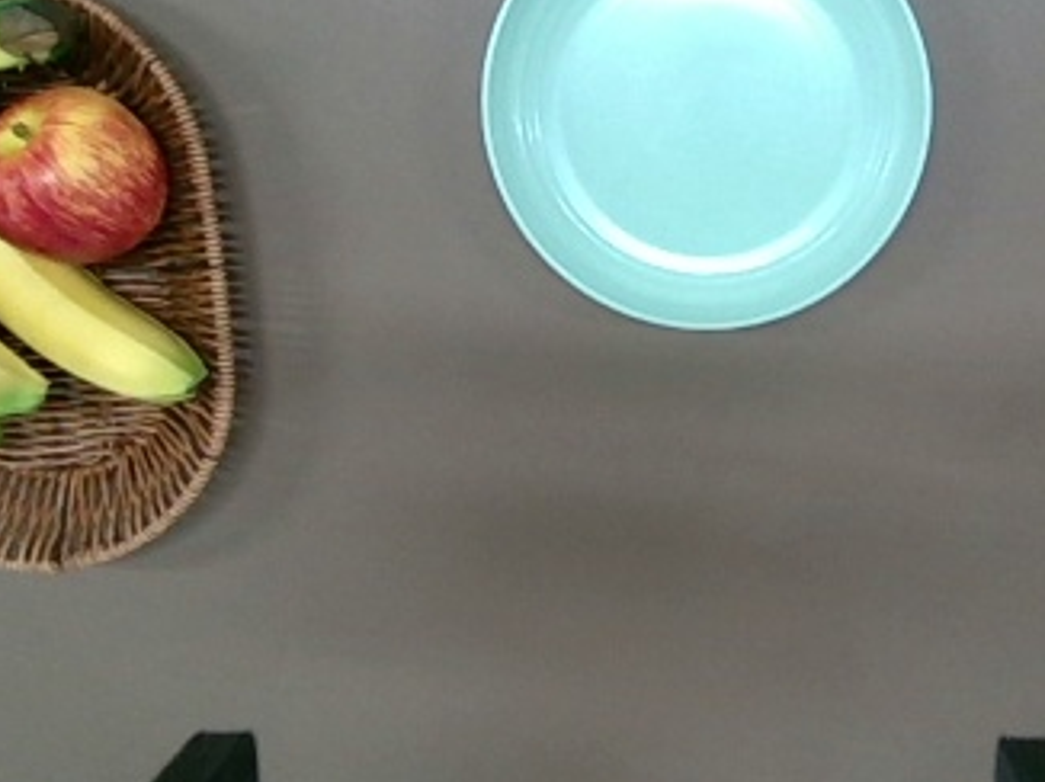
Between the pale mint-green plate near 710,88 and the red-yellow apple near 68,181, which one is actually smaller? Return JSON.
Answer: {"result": "red-yellow apple"}
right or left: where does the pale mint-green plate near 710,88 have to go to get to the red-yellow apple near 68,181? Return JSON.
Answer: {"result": "left"}
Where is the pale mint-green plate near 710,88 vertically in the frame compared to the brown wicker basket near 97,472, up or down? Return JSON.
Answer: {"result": "up"}
